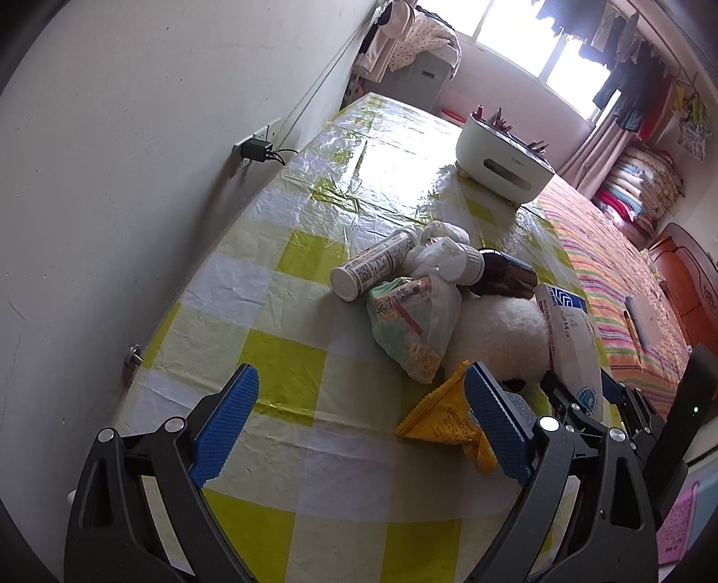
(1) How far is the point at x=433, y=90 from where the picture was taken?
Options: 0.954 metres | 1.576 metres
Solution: 1.576 metres
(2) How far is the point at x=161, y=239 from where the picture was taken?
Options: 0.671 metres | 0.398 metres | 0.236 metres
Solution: 0.398 metres
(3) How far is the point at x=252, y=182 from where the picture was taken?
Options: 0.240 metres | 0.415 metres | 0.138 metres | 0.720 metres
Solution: 0.720 metres
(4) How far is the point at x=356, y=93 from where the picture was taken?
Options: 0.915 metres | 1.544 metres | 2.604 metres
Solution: 1.544 metres
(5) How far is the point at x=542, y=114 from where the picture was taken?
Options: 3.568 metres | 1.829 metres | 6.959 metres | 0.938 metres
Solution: 1.829 metres
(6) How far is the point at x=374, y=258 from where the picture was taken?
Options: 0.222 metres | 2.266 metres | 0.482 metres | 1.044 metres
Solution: 0.222 metres
